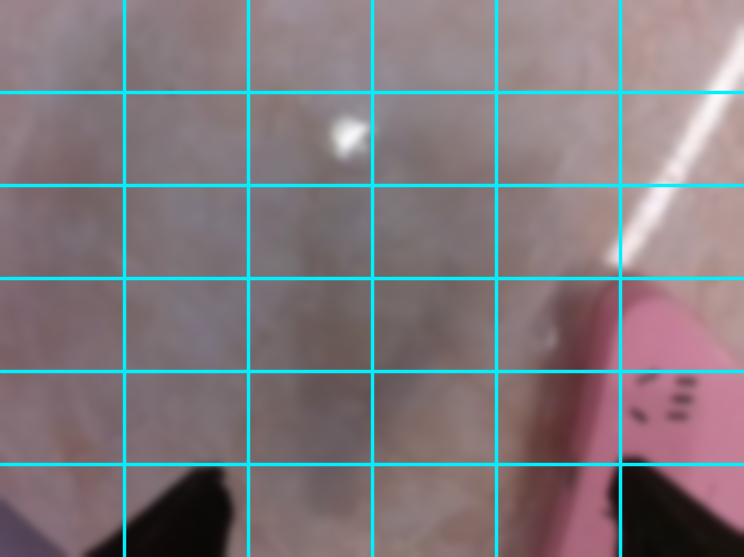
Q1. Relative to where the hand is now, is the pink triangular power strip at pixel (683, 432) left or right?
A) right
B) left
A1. A

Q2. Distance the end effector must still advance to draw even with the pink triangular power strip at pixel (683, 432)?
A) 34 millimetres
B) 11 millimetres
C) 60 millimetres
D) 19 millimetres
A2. A

